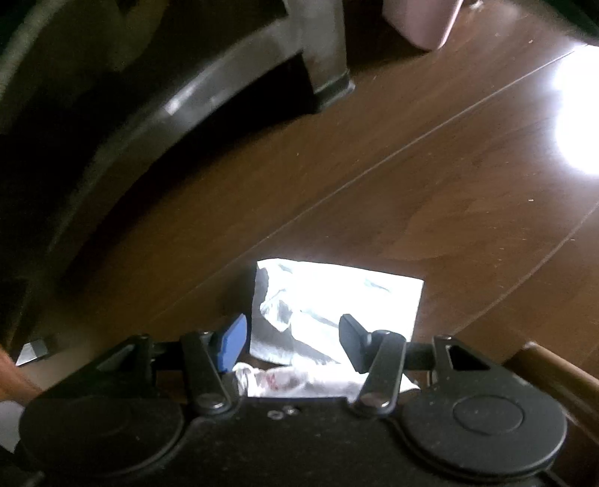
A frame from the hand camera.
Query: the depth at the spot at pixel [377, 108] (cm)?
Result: About 19.4 centimeters from the camera.
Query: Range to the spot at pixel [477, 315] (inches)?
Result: It's roughly 7.4 inches from the lens.
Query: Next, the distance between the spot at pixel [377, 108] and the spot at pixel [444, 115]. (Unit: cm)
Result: Estimated: 5.8 centimeters.
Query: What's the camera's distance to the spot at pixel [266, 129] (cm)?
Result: I'd say 21.0 centimeters.
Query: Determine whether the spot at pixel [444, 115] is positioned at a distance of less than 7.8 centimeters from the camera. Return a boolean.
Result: False
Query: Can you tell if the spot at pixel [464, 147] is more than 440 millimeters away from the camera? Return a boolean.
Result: False
